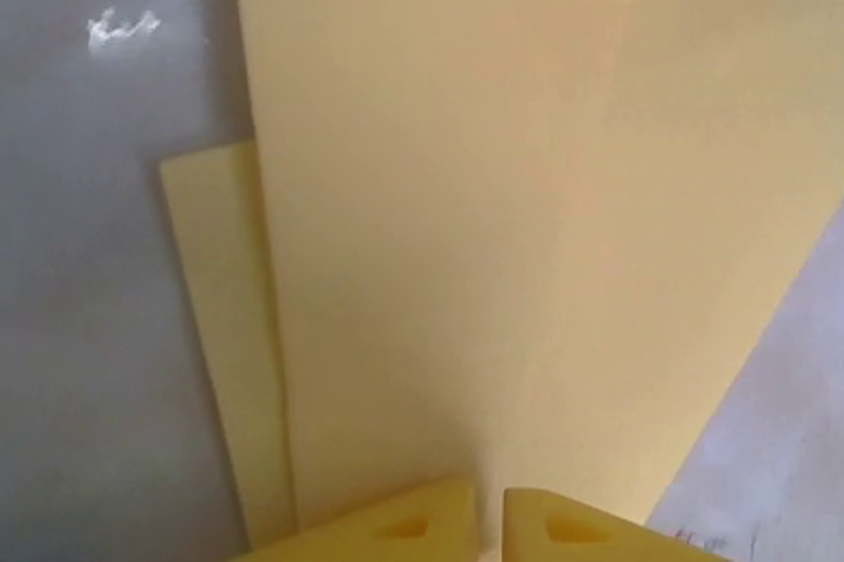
Projected onto the approach axis, the distance from the fingertips to the paper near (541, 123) comes to 18 millimeters.
To be in line with the paper, the fingertips should slide 5 millimeters right.
To point straight at the paper, the robot's hand shifts in its camera picture up.
